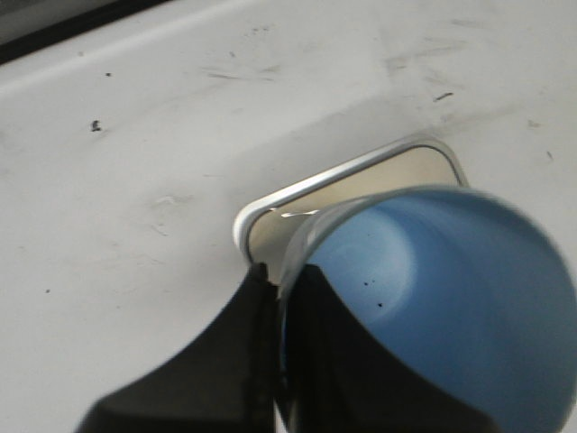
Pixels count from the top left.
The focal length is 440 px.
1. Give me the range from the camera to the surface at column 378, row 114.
30.8 centimetres.
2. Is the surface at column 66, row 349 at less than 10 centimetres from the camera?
No.
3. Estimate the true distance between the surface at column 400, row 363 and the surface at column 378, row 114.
25.1 centimetres.
